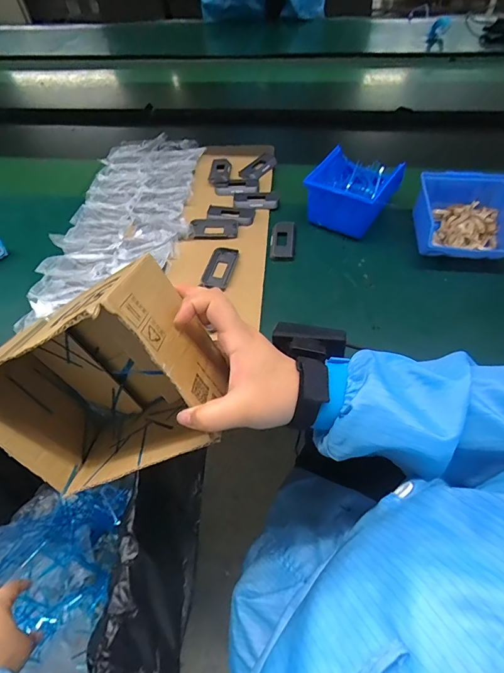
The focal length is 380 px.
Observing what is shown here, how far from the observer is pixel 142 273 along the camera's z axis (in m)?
0.31

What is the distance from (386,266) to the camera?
20.63 inches

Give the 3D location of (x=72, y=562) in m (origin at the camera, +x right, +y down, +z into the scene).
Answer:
(-0.271, 0.341, 0.569)

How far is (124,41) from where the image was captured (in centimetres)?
155.2

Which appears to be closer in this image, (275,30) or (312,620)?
(312,620)

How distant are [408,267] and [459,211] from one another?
0.382 ft

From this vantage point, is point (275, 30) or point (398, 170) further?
point (275, 30)

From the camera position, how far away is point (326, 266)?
1.763 ft

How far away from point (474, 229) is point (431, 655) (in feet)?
1.71

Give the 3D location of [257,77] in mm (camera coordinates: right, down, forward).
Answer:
(16, -765, 1114)

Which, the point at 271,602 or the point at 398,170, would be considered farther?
the point at 398,170

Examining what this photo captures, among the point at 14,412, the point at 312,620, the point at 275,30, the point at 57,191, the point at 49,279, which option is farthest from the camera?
the point at 275,30

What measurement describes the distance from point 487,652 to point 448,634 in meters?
0.02

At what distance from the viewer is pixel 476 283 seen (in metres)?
0.50

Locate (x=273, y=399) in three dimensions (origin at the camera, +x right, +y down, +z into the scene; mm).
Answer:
(17, 50, 298)

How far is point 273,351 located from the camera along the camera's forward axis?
325 mm

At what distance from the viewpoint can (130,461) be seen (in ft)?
1.19

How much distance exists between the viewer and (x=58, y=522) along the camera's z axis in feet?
1.91

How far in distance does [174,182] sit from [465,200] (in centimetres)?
46.4

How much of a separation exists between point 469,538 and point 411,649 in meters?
0.07

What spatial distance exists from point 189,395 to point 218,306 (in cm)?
7.5

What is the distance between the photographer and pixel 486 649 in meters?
0.17

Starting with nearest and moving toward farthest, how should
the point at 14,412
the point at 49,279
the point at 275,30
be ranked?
the point at 14,412
the point at 49,279
the point at 275,30
